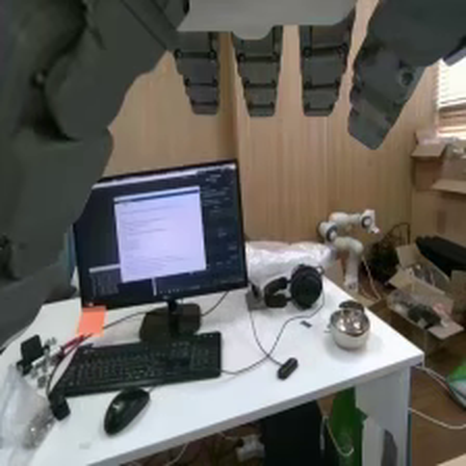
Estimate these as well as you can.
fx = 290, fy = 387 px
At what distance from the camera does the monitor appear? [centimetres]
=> I'd say 92.8 centimetres.
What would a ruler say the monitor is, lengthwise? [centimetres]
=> Roughly 52.5 centimetres at its longest.
